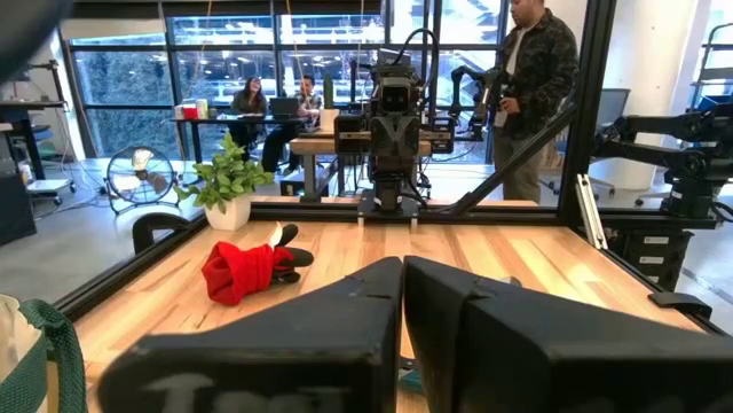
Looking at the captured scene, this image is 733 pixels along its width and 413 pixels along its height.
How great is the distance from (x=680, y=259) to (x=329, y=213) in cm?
71.5

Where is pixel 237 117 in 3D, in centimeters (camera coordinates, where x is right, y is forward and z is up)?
(-133.1, 375.2, 93.9)

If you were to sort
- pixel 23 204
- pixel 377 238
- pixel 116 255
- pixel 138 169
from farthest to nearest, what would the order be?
pixel 138 169, pixel 23 204, pixel 116 255, pixel 377 238

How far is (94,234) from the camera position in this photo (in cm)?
301.4

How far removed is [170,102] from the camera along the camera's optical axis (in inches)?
171.12

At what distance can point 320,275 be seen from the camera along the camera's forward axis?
0.545 meters

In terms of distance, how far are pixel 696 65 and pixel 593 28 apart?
12.616 ft

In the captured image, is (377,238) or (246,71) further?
(246,71)

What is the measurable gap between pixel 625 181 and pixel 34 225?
5317 mm

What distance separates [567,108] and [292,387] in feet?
2.540

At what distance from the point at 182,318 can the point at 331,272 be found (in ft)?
0.677

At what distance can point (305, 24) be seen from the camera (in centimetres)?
409.1

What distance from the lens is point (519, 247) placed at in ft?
2.124

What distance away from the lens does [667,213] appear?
74.6 cm

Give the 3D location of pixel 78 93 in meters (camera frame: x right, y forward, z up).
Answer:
(-3.448, 4.353, 1.385)

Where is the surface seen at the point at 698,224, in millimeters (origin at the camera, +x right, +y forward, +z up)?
(650, 724, -27)

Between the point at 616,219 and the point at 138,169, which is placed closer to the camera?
the point at 616,219

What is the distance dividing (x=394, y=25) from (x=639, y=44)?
233.3cm

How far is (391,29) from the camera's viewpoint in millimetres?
4014

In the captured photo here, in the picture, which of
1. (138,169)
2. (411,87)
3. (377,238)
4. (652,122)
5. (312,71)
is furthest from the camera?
(312,71)

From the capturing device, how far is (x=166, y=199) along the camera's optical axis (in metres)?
3.604

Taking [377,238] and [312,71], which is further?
[312,71]

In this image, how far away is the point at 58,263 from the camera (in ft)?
8.264
